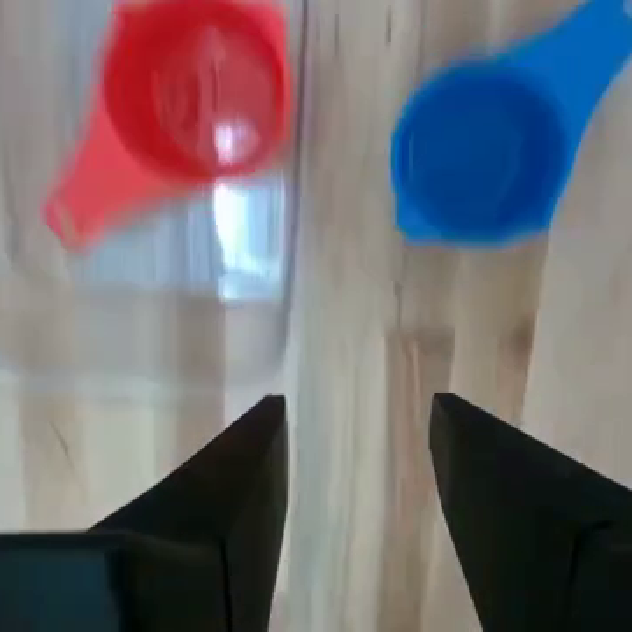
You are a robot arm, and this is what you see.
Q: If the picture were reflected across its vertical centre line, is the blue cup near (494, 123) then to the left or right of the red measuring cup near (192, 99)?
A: left
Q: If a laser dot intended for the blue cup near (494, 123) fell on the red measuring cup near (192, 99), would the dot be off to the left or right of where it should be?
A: left
